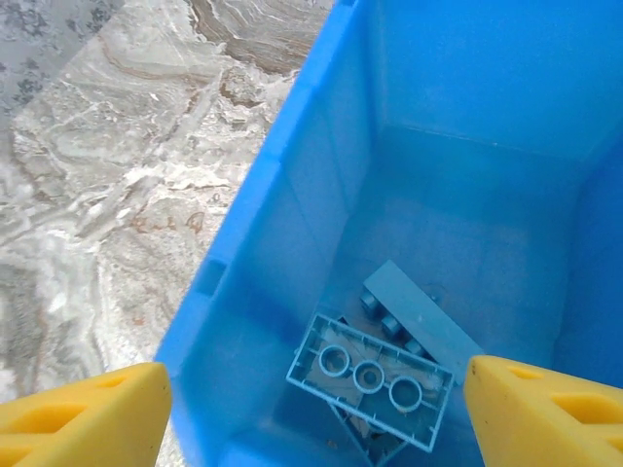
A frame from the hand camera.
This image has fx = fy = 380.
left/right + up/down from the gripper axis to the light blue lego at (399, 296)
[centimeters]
right by 4.2 and down by 3.5
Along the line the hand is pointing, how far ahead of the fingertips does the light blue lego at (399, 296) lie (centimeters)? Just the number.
8.6
